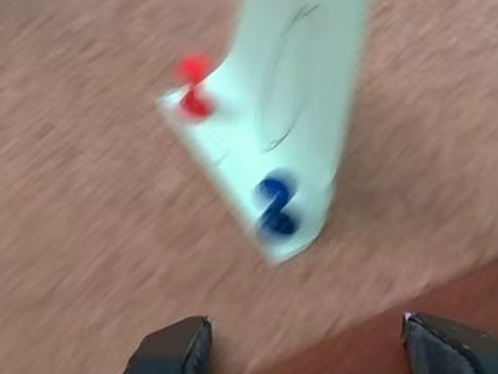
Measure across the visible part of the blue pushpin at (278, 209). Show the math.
True size ≈ 1.3 cm
Edges: (278, 173), (278, 238)
Apparent size = 238 - 173 = 65 px
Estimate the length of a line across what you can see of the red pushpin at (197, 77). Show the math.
True size ≈ 1.3 cm
Edges: (197, 55), (197, 117)
Apparent size = 117 - 55 = 62 px
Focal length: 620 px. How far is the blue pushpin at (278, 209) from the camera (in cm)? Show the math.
Distance from the camera = focal length · true size / apparent size = 620 · 1.3 / 65 = 12.4 cm
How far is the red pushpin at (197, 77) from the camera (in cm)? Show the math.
Distance from the camera = focal length · true size / apparent size = 620 · 1.3 / 62 = 13.0 cm
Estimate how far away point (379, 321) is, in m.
0.11
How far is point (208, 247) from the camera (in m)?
0.12
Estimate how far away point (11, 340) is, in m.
0.11
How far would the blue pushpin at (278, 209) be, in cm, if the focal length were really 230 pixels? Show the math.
Distance from the camera = focal length · true size / apparent size = 230 · 1.3 / 65 = 4.6 cm
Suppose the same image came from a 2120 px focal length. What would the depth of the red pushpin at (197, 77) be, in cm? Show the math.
Distance from the camera = focal length · true size / apparent size = 2120 · 1.3 / 62 = 44.5 cm
